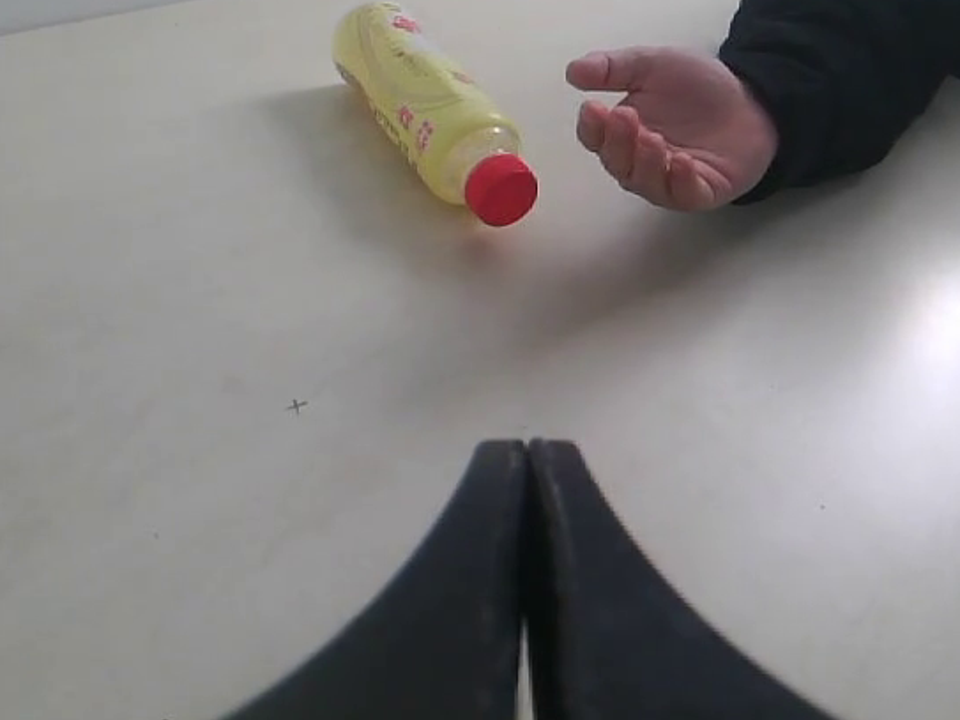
<question>What's the camera's distance to the small bottle at (x=441, y=119), in centimeters?</question>
<answer>~50.4 centimeters</answer>
<question>Before I do anything, I need to know how wide the small bottle at (x=441, y=119) is. Measure in centimeters.</question>
<answer>~5.9 centimeters</answer>
